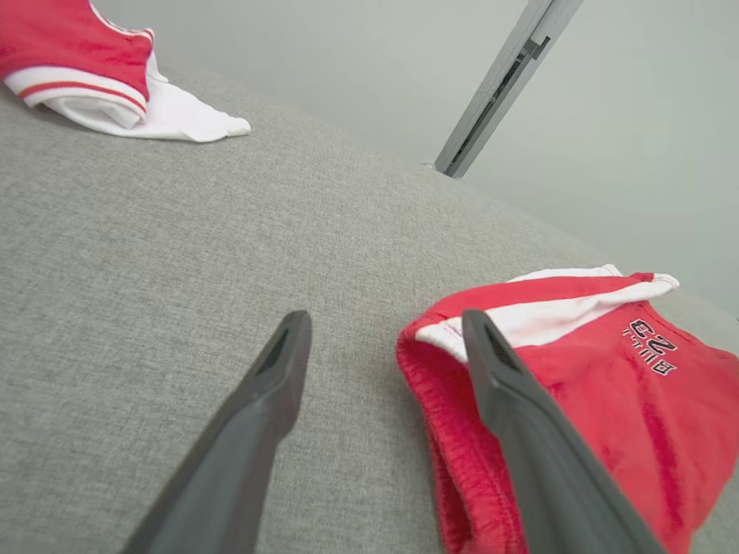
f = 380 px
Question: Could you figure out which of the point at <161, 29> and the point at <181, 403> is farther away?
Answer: the point at <161, 29>

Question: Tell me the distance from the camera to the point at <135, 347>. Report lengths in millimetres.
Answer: 144 mm

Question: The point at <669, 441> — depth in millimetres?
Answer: 184 mm

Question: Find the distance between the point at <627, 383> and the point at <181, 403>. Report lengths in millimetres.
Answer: 236 mm

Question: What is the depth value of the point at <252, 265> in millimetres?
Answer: 191 mm

